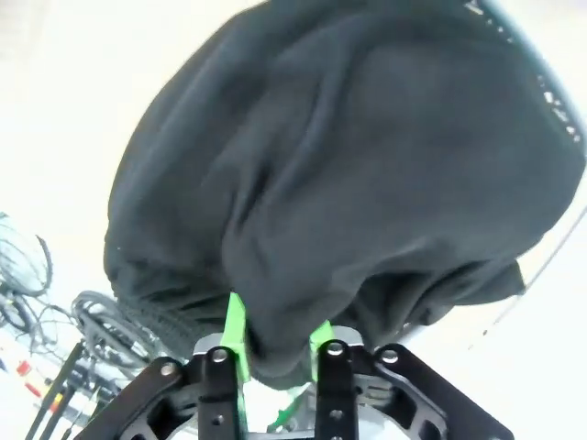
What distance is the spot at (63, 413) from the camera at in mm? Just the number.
738
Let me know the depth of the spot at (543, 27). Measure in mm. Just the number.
223
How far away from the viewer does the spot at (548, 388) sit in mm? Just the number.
935
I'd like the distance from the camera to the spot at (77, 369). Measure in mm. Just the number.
721
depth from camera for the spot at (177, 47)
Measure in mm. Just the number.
278
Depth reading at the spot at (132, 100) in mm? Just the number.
305
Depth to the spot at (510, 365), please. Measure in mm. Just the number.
1187
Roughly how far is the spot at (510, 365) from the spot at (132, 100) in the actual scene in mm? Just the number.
1628
